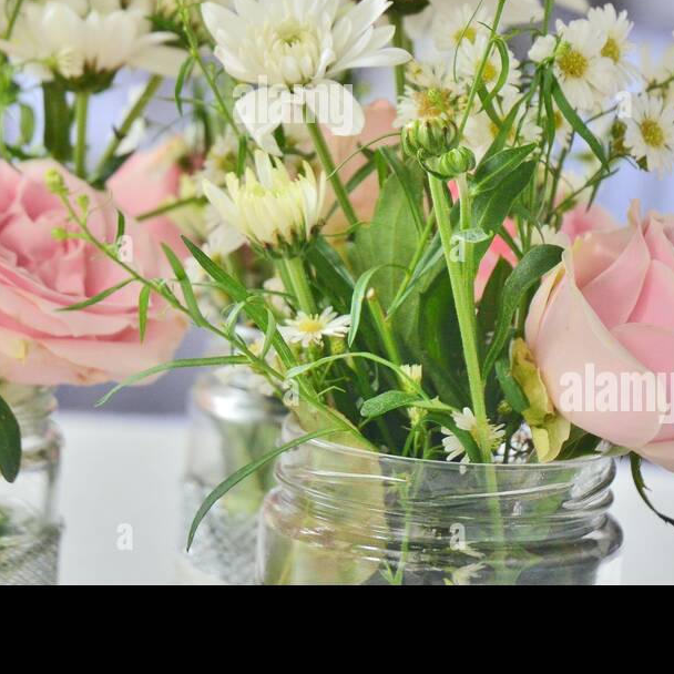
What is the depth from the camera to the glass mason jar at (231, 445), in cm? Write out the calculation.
Edges: (243, 373), (210, 583)
Real size across the view ≈ 8.7 cm
Size in pixels = √((243 - 210)² + (583 - 373)²) = 213 px
Focal length ≈ 1520 px
Depth = focal length × real size / size in pixels = 1520 × 8.7 / 213 = 62.1 cm
